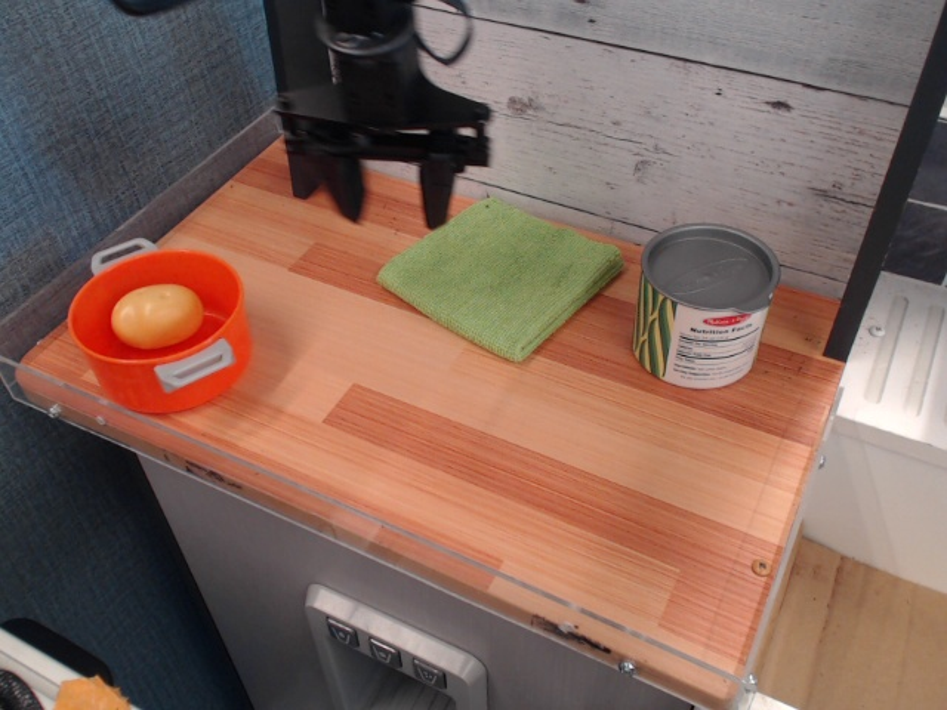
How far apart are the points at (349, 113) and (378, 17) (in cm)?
5.6
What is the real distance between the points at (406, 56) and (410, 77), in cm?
1.4
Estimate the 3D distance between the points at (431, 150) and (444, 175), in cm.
1.4
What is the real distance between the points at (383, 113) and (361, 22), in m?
0.047
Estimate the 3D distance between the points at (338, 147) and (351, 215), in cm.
4.2
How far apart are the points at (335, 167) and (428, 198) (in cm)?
4.8
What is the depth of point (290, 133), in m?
0.438
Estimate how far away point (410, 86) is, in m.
0.417
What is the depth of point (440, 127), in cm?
42.7
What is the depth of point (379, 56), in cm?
37.6
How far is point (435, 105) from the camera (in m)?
0.420
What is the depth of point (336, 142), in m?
0.435
